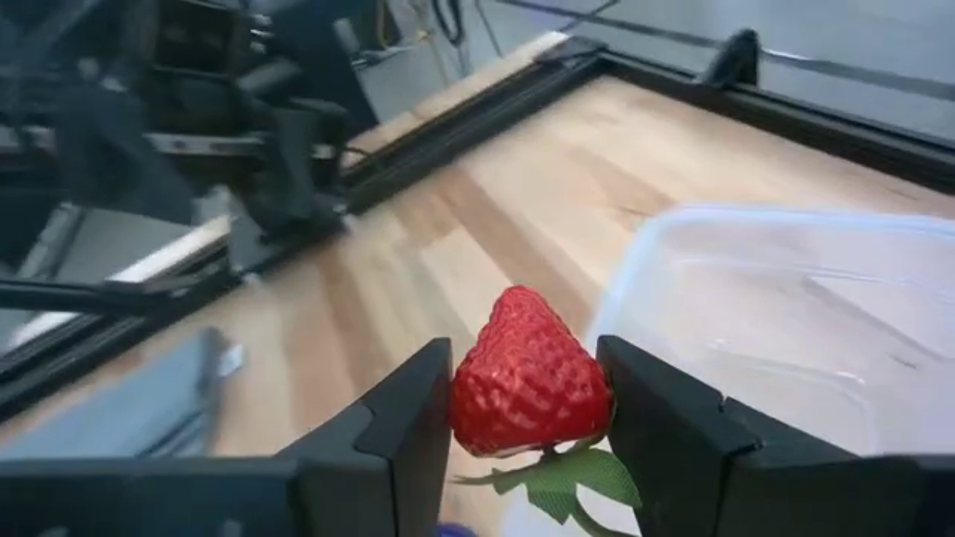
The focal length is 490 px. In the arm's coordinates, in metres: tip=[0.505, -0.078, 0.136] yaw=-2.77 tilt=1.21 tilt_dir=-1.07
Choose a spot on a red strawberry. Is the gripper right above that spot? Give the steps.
Red strawberry: at (525, 372)
Spot straight below the gripper: (526, 353)
Gap right in the image ≈ 0.003 m
Gap up in the image ≈ -0.013 m
Image right, in the arm's axes = (cos(yaw), sin(yaw)) = (cos(-2.77), sin(-2.77)) = (-0.932, -0.363)
Image up, in the arm's axes = (-sin(yaw), cos(yaw)) = (0.363, -0.932)
Move = gap right × image right + gap up × image up = 0.003 × (-0.932, -0.363) + (-0.013) × (0.363, -0.932) = (-0.008, 0.011) m
New position = tip + move = (0.505, -0.078) + (-0.008, 0.011) = (0.497, -0.067) m
Length of the move = √((-0.008)² + 0.011²) = 0.014 m
Lined up (within 0.02 m)? 0.014 < 0.02, so yes
